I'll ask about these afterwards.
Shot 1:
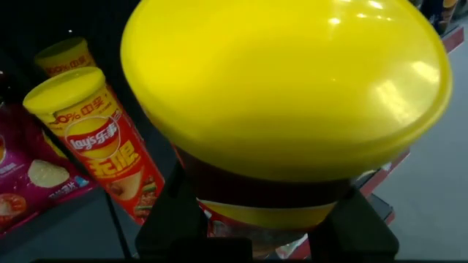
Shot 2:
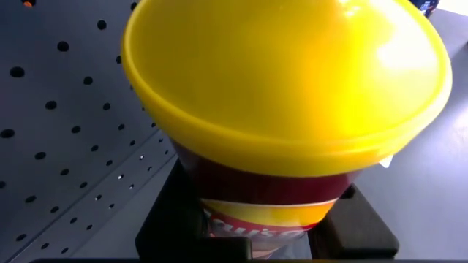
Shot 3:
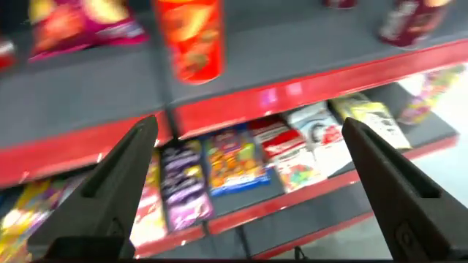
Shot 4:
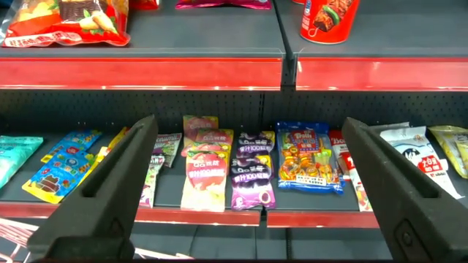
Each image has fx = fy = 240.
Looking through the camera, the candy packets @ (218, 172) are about sixty-three centimetres away.
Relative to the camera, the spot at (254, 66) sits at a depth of twenty-nine centimetres.
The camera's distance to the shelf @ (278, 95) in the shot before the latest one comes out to thirty-one centimetres.
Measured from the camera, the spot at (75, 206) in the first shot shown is thirty-eight centimetres away.
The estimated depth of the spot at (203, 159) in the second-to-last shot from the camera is seventy centimetres.
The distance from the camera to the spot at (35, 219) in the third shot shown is sixty-one centimetres.
